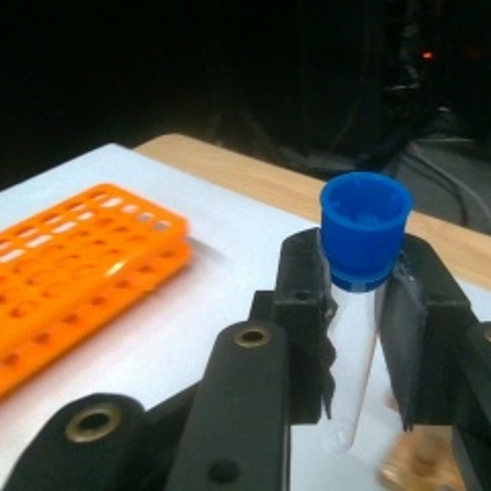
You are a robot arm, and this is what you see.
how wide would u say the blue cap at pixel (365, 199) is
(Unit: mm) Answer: ~13 millimetres
